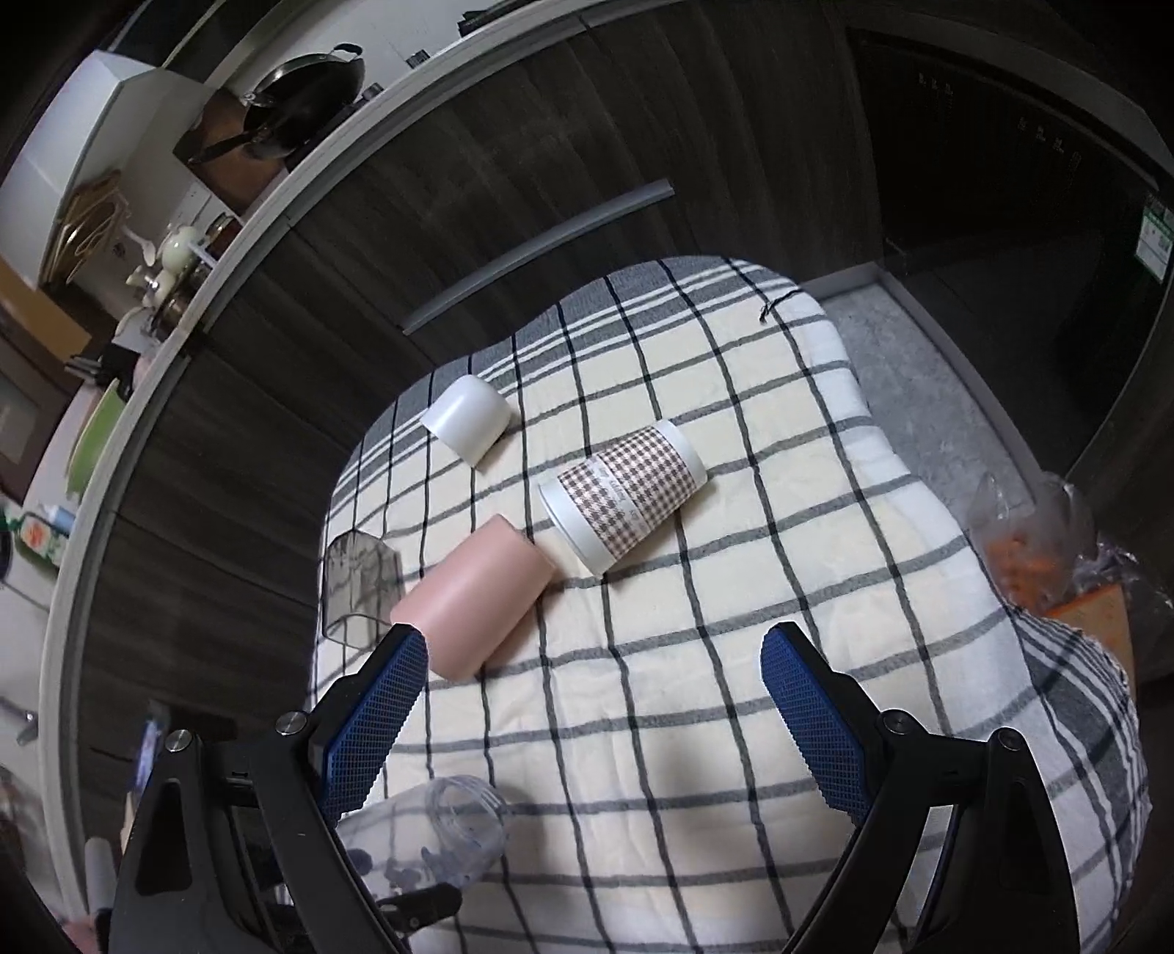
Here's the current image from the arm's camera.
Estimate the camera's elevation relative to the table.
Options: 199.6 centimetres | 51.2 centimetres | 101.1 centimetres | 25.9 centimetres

25.9 centimetres

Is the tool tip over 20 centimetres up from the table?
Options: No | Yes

No

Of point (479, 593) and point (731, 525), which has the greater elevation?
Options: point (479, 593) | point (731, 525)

point (479, 593)

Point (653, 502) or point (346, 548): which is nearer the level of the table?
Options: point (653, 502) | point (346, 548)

point (653, 502)

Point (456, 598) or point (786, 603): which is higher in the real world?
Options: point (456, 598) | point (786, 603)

point (456, 598)

